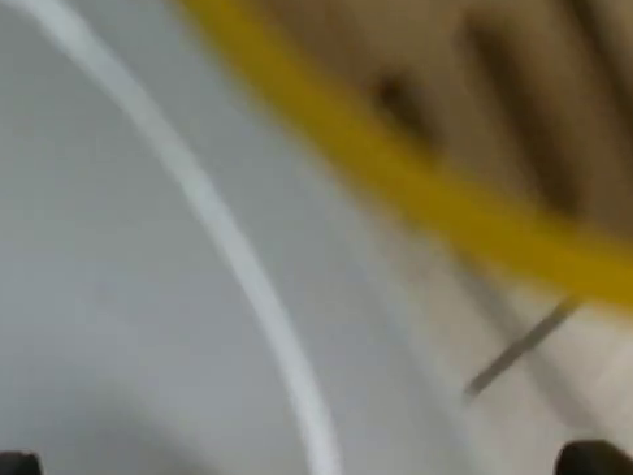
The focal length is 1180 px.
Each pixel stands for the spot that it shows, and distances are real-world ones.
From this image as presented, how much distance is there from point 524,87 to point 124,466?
99 mm

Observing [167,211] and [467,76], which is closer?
[467,76]

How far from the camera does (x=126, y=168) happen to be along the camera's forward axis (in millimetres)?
212

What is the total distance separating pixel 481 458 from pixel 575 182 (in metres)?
0.044

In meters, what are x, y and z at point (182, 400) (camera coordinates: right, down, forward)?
(-0.024, 0.029, 0.212)

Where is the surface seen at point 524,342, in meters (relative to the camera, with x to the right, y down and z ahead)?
(0.036, 0.018, 0.205)

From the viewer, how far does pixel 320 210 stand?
7.62 inches

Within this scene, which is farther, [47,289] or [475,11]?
[47,289]

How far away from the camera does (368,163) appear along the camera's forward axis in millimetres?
146

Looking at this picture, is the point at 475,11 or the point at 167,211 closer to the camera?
the point at 475,11

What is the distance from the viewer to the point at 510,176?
0.177 meters

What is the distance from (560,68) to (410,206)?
46 millimetres

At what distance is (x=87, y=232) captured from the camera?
0.706ft

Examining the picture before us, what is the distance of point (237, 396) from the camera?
20.9 centimetres

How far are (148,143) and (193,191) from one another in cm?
1.2

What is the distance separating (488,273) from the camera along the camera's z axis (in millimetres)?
204

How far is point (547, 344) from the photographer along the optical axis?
20.5 cm

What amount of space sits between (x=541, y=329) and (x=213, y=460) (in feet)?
0.203

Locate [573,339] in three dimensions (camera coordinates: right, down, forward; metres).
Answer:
(0.044, 0.017, 0.204)

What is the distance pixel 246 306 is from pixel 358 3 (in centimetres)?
5.8

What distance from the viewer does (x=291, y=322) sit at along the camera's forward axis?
7.99 inches
